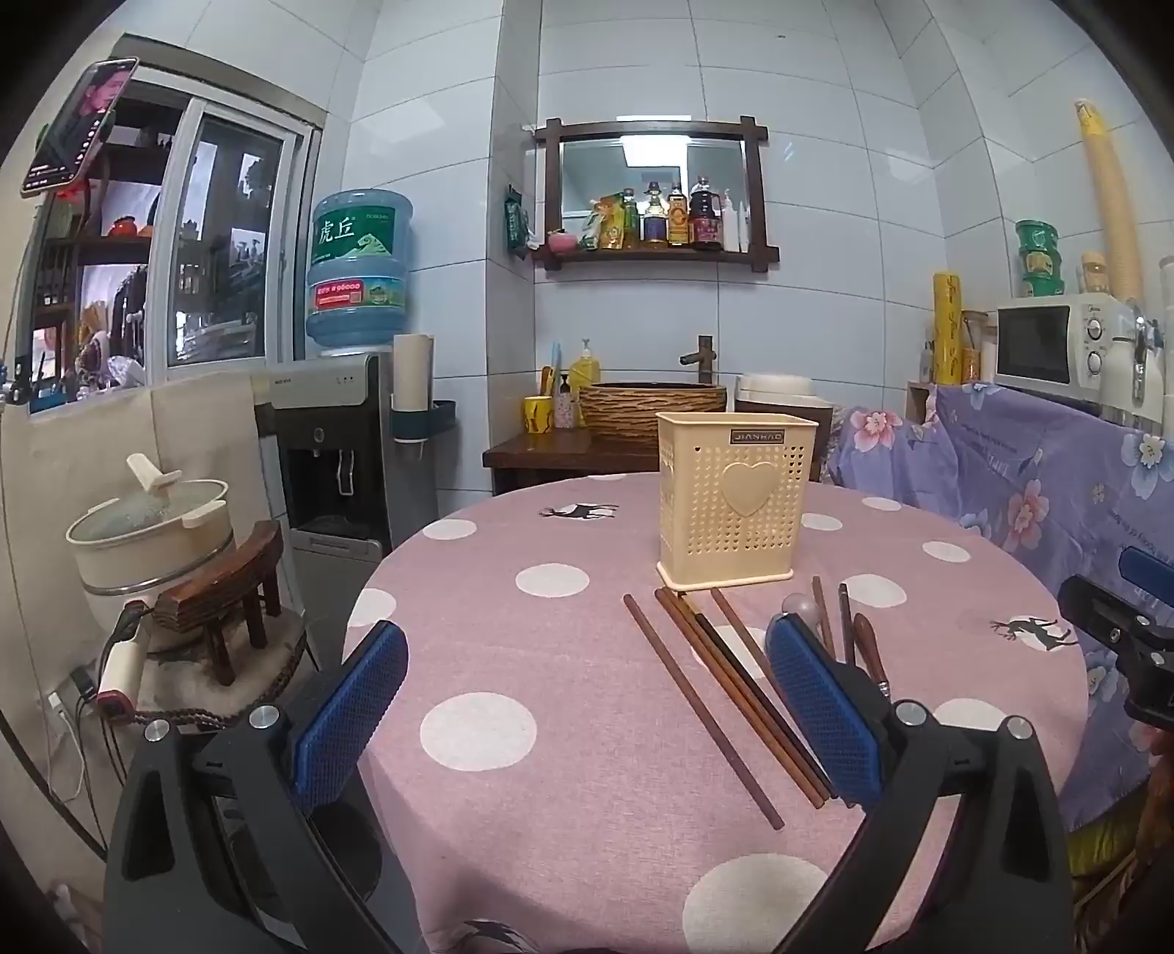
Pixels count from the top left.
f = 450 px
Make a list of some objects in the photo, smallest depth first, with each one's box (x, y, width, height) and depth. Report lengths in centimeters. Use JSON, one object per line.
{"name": "wooden chopstick", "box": [679, 594, 152, 205], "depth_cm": 22.2}
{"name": "wooden chopstick", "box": [853, 612, 38, 86], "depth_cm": 29.1}
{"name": "wooden chopstick", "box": [655, 588, 170, 220], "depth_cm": 33.5}
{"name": "beige plastic utensil holder", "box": [657, 412, 160, 179], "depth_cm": 37.5}
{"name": "black water dispenser", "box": [270, 350, 185, 316], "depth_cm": 90.5}
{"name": "brown woven basin", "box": [580, 382, 146, 64], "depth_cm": 101.9}
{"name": "wood framed mirror", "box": [534, 116, 245, 156], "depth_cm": 123.1}
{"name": "yellow cup", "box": [522, 396, 31, 38], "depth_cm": 129.6}

